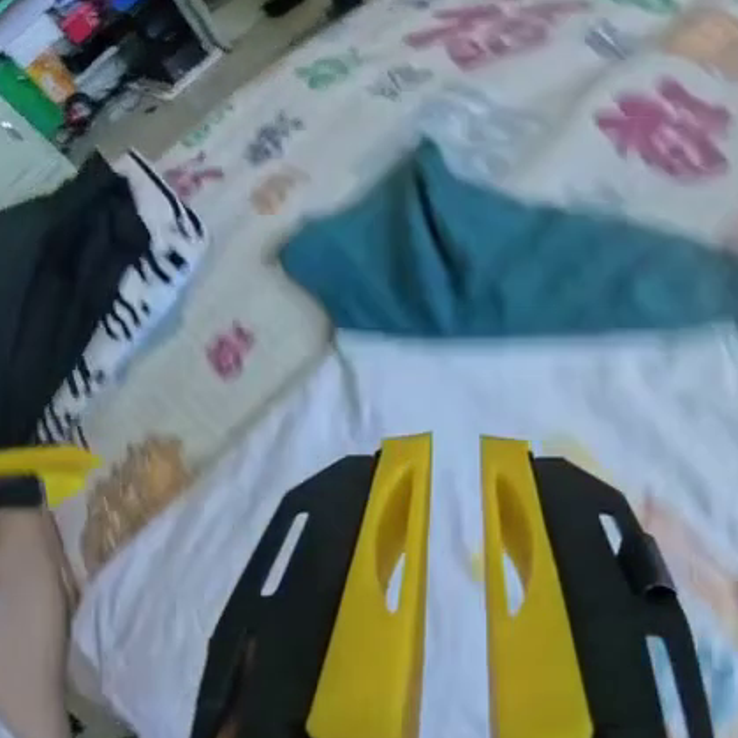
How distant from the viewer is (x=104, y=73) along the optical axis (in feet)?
6.704

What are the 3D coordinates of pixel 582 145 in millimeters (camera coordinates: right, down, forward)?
(184, -210, 406)

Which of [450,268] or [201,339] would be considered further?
[201,339]

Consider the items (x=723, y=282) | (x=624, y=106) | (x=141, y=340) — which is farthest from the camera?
(x=141, y=340)

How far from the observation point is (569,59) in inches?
18.56

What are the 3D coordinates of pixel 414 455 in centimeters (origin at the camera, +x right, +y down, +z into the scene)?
(1.0, 1.9, 10.7)

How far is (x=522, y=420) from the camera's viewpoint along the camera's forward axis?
12.55 inches

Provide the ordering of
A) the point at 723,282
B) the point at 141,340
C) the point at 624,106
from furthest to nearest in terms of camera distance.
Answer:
1. the point at 141,340
2. the point at 624,106
3. the point at 723,282

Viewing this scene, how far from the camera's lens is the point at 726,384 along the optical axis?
0.901 ft

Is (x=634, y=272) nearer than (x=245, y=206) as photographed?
Yes

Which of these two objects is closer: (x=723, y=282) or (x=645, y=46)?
(x=723, y=282)

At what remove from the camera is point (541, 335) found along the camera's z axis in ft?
1.115

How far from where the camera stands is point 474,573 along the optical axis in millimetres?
283

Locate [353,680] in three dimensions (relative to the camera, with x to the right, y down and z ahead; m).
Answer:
(-0.004, 0.043, 0.061)

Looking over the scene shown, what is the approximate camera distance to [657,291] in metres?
0.320

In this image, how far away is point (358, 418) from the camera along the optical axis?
366 millimetres

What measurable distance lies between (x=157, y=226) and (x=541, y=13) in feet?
1.742

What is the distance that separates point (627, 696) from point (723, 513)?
26.5cm

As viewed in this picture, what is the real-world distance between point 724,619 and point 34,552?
0.610 m

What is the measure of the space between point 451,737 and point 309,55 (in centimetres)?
82.5

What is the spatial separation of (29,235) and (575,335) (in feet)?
1.677

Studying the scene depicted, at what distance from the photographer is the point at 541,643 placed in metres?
0.061

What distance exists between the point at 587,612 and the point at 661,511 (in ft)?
0.806
